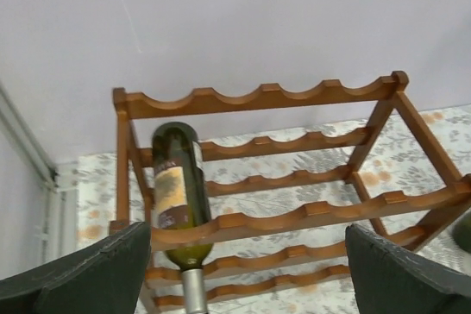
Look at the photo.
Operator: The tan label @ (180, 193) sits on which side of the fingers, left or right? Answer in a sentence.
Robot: Horizontally, the tan label @ (180, 193) is offset from the gripper to the left.
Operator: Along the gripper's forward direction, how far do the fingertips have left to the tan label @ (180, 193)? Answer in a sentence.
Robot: Along the gripper's pointing direction, the tan label @ (180, 193) lies ahead of the fingertips by 0.199 m.
